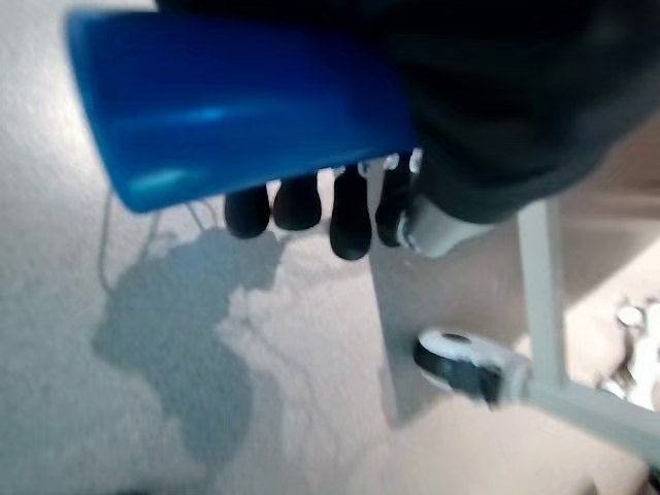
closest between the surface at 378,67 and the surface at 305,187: the surface at 378,67
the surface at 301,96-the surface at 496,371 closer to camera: the surface at 301,96
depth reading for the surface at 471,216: 8.0 centimeters
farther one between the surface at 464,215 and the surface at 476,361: the surface at 476,361
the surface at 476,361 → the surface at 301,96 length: 43.2 centimeters
